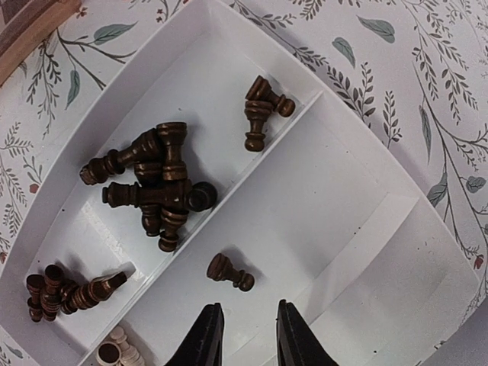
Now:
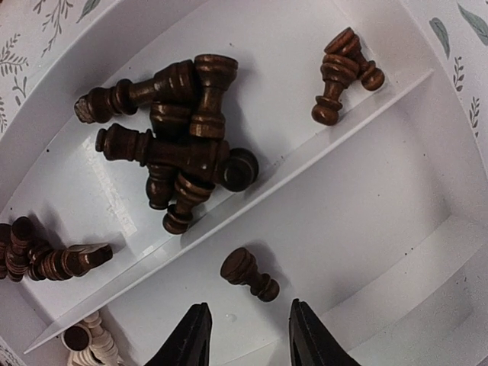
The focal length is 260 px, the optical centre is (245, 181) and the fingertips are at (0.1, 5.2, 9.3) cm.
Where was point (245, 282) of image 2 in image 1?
[225, 278]
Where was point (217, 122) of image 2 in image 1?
[180, 168]
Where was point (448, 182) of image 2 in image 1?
[373, 168]
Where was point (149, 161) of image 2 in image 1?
[140, 203]
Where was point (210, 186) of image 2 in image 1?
[184, 212]
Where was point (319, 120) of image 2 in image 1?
[251, 149]
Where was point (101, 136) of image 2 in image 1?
[104, 192]
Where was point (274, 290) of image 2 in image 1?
[250, 280]
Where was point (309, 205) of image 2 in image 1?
[260, 211]
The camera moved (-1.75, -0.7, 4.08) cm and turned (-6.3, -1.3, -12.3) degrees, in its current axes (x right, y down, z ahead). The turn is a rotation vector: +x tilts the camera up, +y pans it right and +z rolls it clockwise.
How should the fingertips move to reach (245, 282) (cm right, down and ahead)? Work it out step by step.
In image 1: (225, 278)
Lens distortion: small
Corrected for the turn = (225, 278) rotated by (6.3, 1.3, 12.3) degrees = (215, 241)
Parallax in y = 241 - 282 = -41 px
Pixels from centre = 241 - 181 = 60 px
Depth = (focal length * move down - pixels from centre * move ahead) / parallax = (260 * (-0.7) - 60 * 4.08) / (-41) = (-182 - 244.8) / (-41) = -426.8 / (-41) = 10.4 cm
Right of the camera ≈ 0.0 cm
Down from the camera ≈ 4.3 cm
From the fingertips = (right, down, depth) - fingertips = (0.0, 4.3, 10.4) - (0.1, 5.2, 9.3) = (-0.1, -0.9, 1.1) cm
Between the fingers? maybe
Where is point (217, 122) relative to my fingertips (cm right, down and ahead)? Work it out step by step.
In image 1: (180, 168)
Lens distortion: too large to triangulate
Depth by eye ≈ 9.3 cm
Right of the camera = (x - centre x) * depth / focal length = (217 - 245) * 9.3 / 260 = -1.0 cm
Down from the camera = (y - centre y) * depth / focal length = (122 - 181) * 9.3 / 260 = -2.1 cm
From the fingertips = (right, down, depth) - fingertips = (-1.0, -2.1, 9.3) - (0.1, 5.2, 9.3) = (-1.1, -7.3, 0.0) cm
Between the fingers? no
